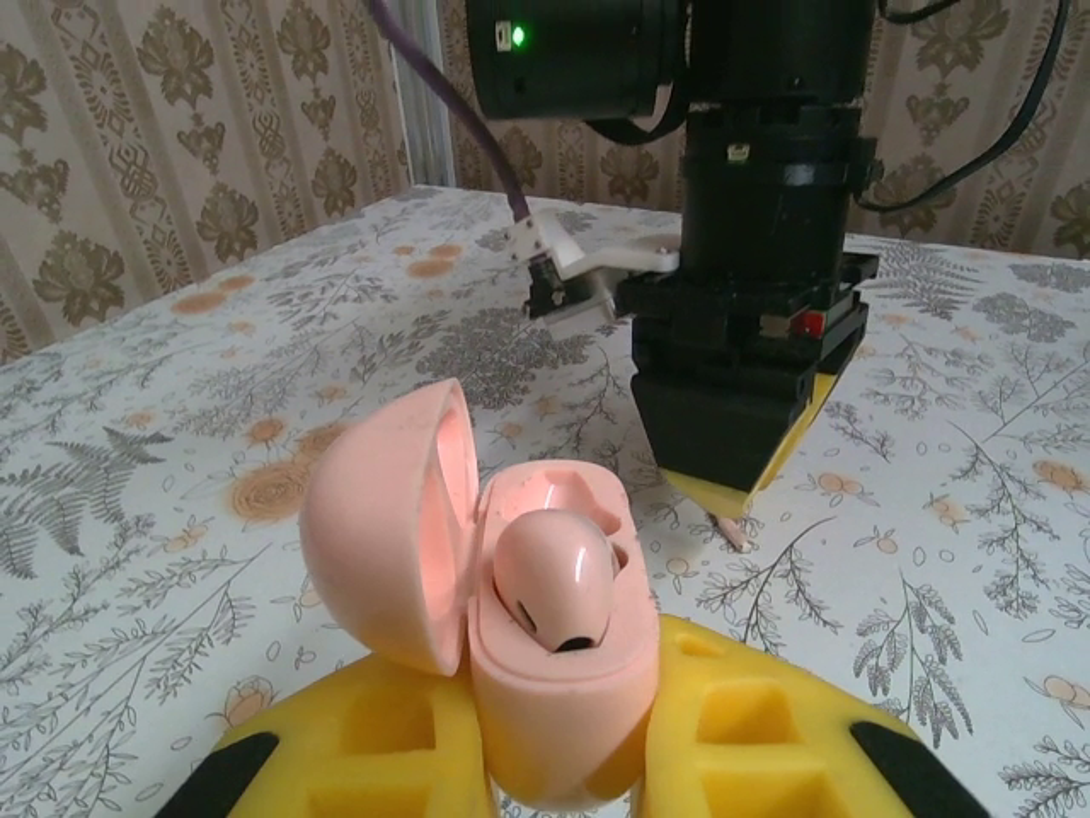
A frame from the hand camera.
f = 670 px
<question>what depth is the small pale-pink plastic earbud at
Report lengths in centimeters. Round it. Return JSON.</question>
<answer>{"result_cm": 7}</answer>
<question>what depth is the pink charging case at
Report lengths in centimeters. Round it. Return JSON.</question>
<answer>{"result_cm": 6}</answer>
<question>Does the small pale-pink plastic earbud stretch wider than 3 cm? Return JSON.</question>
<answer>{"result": false}</answer>
